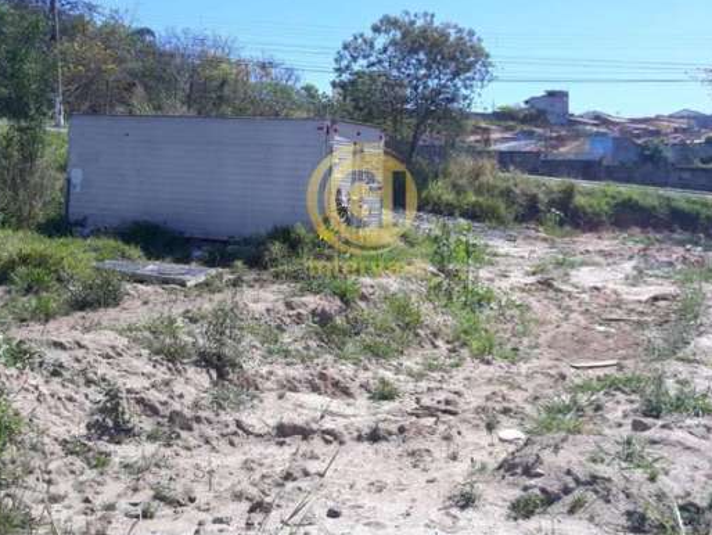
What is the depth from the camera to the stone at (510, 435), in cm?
677.3
